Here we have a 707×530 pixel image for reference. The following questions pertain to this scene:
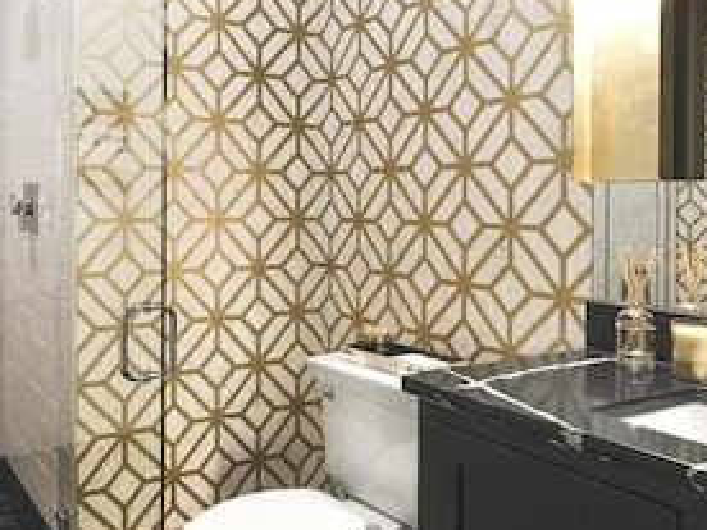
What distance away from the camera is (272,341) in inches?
97.0

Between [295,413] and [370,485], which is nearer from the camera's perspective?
[370,485]

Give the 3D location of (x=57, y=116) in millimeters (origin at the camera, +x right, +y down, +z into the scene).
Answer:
(-750, -376, 1730)

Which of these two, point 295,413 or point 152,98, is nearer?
point 152,98

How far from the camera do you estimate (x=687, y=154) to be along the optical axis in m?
1.61

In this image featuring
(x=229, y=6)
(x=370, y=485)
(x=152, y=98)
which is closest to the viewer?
(x=152, y=98)

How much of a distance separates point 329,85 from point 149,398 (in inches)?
51.8

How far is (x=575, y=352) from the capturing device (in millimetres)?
1745

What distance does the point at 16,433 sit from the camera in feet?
6.38

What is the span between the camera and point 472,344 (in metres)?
2.12

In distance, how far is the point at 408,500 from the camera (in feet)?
6.09

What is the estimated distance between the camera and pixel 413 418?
1.83 meters

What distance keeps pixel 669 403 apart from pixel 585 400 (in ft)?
0.64

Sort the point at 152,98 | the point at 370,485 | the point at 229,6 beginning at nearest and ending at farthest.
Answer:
the point at 152,98 < the point at 370,485 < the point at 229,6

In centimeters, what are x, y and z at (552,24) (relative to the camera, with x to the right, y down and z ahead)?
(48, -60, 187)

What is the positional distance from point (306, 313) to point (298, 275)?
0.46 ft

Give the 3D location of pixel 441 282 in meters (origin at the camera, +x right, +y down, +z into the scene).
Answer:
(0.25, 0.05, 2.19)

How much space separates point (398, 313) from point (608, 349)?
711 mm

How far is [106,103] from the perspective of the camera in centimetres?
162

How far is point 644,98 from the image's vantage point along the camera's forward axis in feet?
5.41

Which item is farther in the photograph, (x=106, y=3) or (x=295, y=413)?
(x=295, y=413)

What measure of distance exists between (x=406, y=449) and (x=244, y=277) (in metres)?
0.83

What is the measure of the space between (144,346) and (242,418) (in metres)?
0.80
